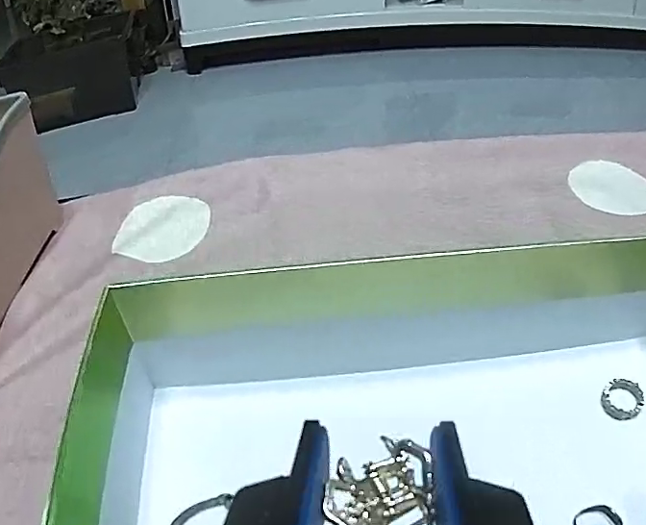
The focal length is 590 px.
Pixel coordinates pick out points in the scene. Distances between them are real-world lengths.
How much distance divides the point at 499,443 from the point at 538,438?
1.9 cm

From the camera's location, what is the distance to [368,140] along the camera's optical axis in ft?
4.46

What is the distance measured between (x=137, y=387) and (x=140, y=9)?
5.559 feet

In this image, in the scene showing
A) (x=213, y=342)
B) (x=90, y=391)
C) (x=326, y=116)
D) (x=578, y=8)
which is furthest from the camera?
(x=578, y=8)

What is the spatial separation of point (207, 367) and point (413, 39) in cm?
166.4

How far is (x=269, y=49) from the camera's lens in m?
1.72

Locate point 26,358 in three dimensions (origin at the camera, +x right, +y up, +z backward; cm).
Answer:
(-17.6, -5.4, -31.4)

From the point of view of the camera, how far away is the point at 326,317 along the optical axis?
0.857 feet

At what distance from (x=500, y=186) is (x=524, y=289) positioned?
167 mm

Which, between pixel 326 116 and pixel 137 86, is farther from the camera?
pixel 137 86

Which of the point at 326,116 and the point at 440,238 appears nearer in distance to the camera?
the point at 440,238

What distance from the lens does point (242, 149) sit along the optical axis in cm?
136.7

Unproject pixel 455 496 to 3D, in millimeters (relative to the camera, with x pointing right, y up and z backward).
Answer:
(22, -39, -92)

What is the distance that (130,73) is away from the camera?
5.078 feet

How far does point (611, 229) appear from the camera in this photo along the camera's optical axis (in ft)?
1.20

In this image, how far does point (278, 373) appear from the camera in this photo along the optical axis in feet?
0.93

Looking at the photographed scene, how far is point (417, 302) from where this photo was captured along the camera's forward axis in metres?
0.26

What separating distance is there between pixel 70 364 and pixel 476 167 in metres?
0.30

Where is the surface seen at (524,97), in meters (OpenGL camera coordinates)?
(0.539, 0.454, -1.497)

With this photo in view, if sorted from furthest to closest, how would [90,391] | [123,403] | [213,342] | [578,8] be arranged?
1. [578,8]
2. [213,342]
3. [123,403]
4. [90,391]

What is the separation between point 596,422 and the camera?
0.829 ft

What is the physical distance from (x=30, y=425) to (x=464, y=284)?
233 millimetres

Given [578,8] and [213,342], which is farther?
[578,8]
